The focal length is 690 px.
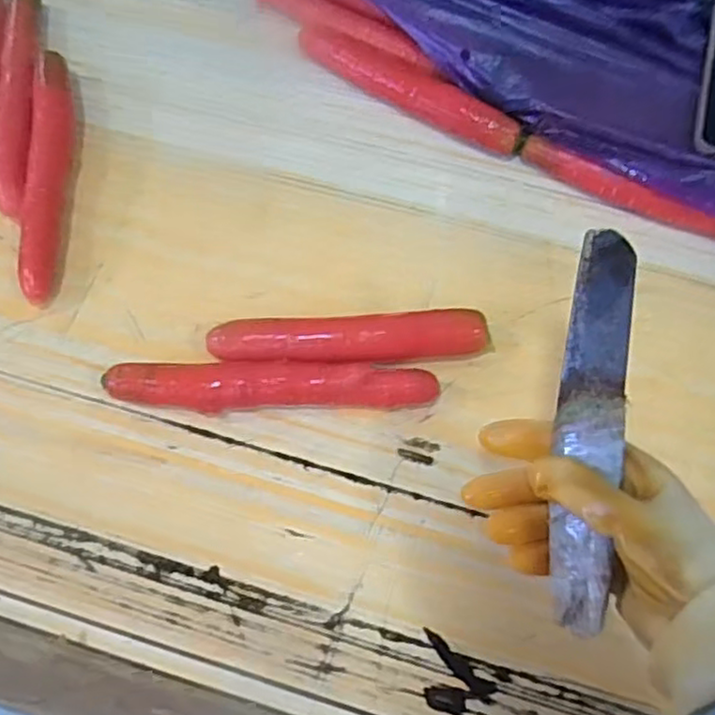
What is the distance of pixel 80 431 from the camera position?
51.7 cm

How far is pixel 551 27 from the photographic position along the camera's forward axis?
1.967 ft

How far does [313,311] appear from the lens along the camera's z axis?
566 mm

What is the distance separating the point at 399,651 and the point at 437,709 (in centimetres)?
4.1

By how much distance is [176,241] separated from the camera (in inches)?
23.38

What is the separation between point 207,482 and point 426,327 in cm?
20.0

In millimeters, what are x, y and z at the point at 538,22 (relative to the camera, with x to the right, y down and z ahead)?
(158, -293, 601)

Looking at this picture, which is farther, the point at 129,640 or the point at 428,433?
the point at 428,433

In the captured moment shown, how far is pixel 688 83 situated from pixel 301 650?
545mm

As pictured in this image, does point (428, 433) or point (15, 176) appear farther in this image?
point (15, 176)

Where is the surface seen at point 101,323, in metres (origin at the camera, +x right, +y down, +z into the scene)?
(-0.208, -0.028, 0.558)

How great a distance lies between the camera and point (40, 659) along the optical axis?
41.2 cm

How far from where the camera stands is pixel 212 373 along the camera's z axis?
1.675 feet

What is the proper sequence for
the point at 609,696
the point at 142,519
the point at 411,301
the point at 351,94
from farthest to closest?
the point at 351,94, the point at 411,301, the point at 142,519, the point at 609,696

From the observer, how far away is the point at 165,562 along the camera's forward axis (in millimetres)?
477

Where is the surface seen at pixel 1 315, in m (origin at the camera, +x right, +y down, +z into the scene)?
(-0.293, -0.034, 0.565)

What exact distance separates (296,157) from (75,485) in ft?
1.133

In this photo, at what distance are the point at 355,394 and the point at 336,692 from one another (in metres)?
0.197

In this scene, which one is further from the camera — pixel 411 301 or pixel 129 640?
pixel 411 301

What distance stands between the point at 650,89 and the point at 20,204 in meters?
0.542

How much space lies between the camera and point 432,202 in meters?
0.605

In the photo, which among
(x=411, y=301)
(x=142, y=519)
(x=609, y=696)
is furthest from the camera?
(x=411, y=301)

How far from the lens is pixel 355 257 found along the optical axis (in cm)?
58.7
